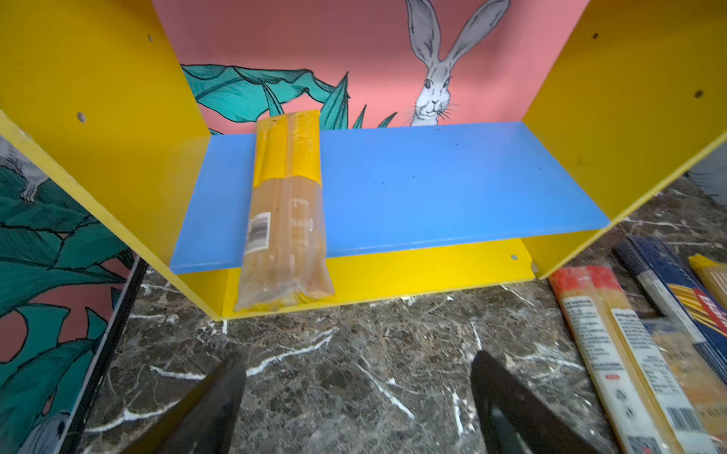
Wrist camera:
how far from the yellow-ended spaghetti pack near [284, 278] are the gripper tips right now About 12.5 centimetres.
